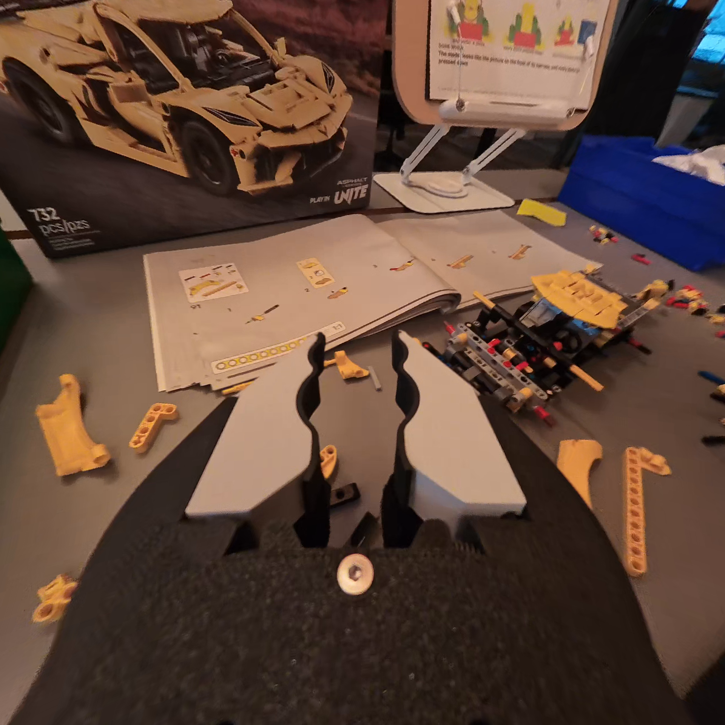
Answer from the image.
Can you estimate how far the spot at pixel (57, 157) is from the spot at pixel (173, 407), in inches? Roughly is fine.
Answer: 10 in
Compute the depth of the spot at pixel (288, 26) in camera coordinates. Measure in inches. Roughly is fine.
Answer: 11 in
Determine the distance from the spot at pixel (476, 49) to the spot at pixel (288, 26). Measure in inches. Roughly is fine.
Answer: 9 in
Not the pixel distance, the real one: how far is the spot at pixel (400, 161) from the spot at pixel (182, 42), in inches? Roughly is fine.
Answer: 102 in
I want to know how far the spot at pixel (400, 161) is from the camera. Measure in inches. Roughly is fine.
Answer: 95 in
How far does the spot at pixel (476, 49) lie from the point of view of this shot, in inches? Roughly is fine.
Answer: 14 in
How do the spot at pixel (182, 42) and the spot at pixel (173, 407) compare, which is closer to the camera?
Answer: The spot at pixel (173, 407)
